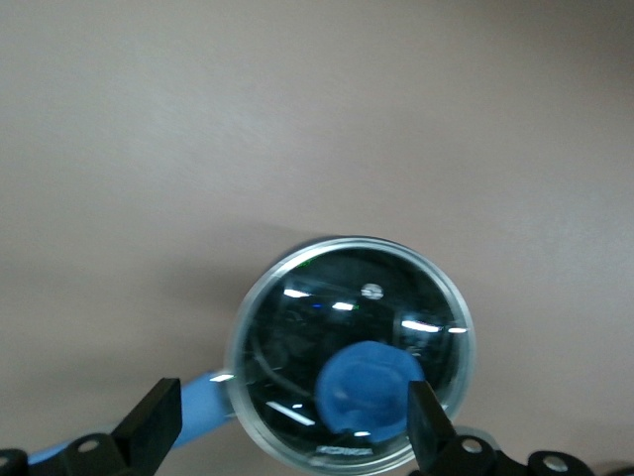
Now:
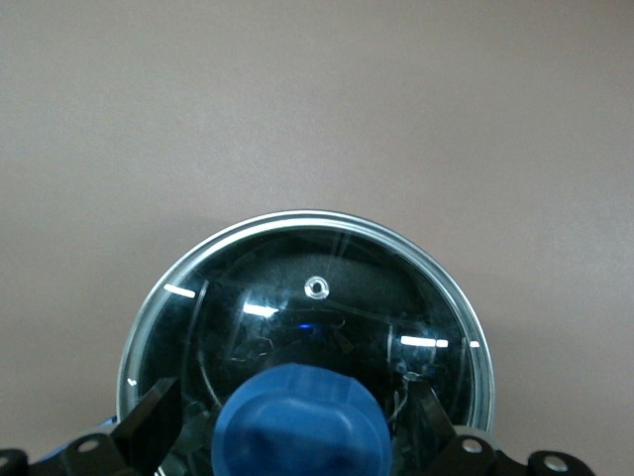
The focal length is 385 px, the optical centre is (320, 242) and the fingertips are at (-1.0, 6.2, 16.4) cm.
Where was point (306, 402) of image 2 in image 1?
[374, 364]
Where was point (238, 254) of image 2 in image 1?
[319, 262]
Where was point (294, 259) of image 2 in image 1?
[354, 266]
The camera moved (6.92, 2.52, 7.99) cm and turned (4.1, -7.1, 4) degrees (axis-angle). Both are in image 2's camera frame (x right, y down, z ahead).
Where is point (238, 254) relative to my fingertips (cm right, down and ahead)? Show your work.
Match in image 1: (319, 262)
Lens distortion: small
With the camera's turn undone = (319, 262) rotated by (-4.1, 7.1, -4) degrees = (369, 288)
Parallax in x = 369 - 238 = 131 px
Pixels from centre = 369 - 320 = 49 px
Depth = (focal length * move right - pixels from centre * move ahead) / parallax = (385 * 6.92 - 49 * 7.99) / 131 = (2664.2 - 391.51) / 131 = 2272.69 / 131 = 17.3 cm
Right of the camera = (x - centre x) * depth / focal length = (238 - 320) * 17.3 / 385 = -3.7 cm
Down from the camera = (y - centre y) * depth / focal length = (254 - 242) * 17.3 / 385 = 0.5 cm
From the fingertips = (right, down, depth) - fingertips = (-3.7, 0.5, 17.3) - (-1.0, 6.2, 16.4) = (-2.7, -5.7, 0.9) cm
Between the fingers? no
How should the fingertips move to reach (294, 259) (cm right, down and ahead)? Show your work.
Match in image 1: (354, 266)
Lens distortion: small
With the camera's turn undone = (354, 266) rotated by (-4.1, 7.1, -4) degrees = (406, 290)
Parallax in x = 406 - 294 = 112 px
Pixels from centre = 406 - 320 = 86 px
Depth = (focal length * move right - pixels from centre * move ahead) / parallax = (385 * 6.92 - 86 * 7.99) / 112 = (2664.2 - 687.14) / 112 = 1977.06 / 112 = 17.7 cm
Right of the camera = (x - centre x) * depth / focal length = (294 - 320) * 17.7 / 385 = -1.2 cm
Down from the camera = (y - centre y) * depth / focal length = (259 - 242) * 17.7 / 385 = 0.8 cm
From the fingertips = (right, down, depth) - fingertips = (-1.2, 0.8, 17.7) - (-1.0, 6.2, 16.4) = (-0.2, -5.4, 1.3) cm
Between the fingers? no
